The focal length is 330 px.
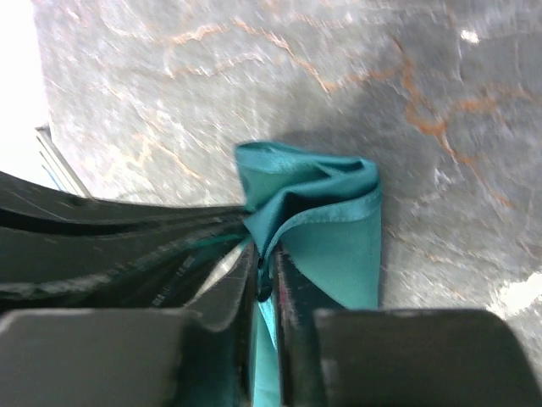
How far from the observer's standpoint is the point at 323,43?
0.145 meters

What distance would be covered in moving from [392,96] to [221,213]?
89 mm

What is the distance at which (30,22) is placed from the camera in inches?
16.19

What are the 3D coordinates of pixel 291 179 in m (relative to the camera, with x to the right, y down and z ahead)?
(0.010, -0.011, 0.142)

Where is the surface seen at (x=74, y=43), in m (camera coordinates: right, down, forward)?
(-0.201, -0.165, 0.337)

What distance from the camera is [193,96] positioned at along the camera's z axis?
0.223 meters

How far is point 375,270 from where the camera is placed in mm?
157

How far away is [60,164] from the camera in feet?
1.708

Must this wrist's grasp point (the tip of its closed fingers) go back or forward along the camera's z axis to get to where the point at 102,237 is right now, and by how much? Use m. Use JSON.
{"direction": "back", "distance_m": 0.036}

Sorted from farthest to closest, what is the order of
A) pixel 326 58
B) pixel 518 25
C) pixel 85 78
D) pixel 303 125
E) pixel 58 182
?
pixel 58 182 → pixel 85 78 → pixel 303 125 → pixel 326 58 → pixel 518 25

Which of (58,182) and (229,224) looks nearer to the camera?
(229,224)

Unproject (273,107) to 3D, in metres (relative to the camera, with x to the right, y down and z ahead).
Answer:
(0.002, -0.052, 0.177)

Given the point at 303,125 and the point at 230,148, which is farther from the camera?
the point at 230,148

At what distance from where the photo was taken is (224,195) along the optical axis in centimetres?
23.3

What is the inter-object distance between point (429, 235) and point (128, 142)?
0.282 meters

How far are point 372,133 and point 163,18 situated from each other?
0.168m

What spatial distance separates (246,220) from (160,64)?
0.505 feet

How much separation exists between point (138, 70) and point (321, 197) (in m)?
0.208

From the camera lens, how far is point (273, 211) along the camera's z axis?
13.8 cm

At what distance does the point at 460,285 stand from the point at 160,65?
232mm

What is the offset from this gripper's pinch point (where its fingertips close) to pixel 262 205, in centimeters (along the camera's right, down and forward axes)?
(-0.1, -2.0, 0.0)

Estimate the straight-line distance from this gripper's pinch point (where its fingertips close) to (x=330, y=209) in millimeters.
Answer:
36

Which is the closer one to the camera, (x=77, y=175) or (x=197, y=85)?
(x=197, y=85)

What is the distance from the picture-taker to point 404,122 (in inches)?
5.19

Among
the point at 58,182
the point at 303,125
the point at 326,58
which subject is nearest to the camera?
the point at 326,58

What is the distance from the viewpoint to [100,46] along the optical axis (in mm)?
298

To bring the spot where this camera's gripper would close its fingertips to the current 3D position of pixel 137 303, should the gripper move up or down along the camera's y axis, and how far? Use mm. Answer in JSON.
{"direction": "down", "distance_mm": 19}
